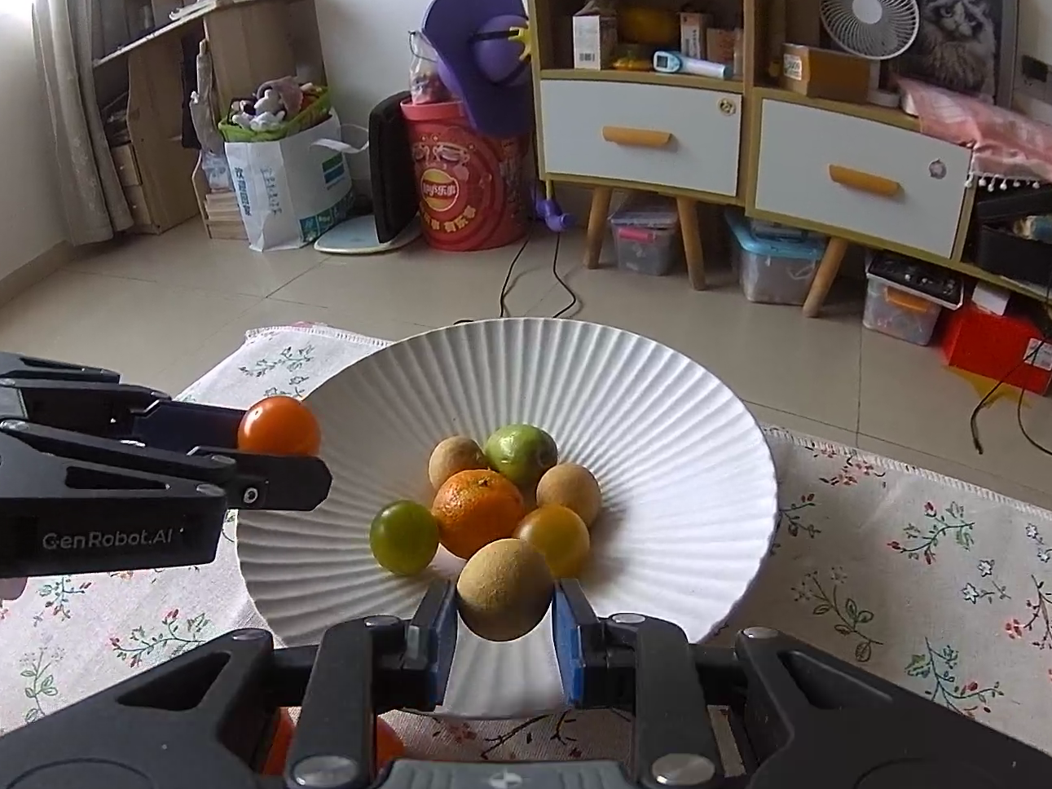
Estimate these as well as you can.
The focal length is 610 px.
With the camera turned upside down around its lens axis, which side of the orange tomato seen at [279, 423] would the small tan round fruit seen at [505, 584] be on, right or left?
left
If I poke the left side of the small tan round fruit seen at [505, 584], as seen in the image, does it move closer to the orange tomato seen at [279, 423]?
no
Treating the image as a 2D array with row 0 at the bottom, is the orange tomato seen at [279, 423] in a lower-numbered row than the small tan round fruit seen at [505, 584]?
no
Suppose a leash fixed at the camera lets a toy go as far as the orange tomato seen at [279, 423] at most. Could the toy get to the small tan round fruit seen at [505, 584]?
yes
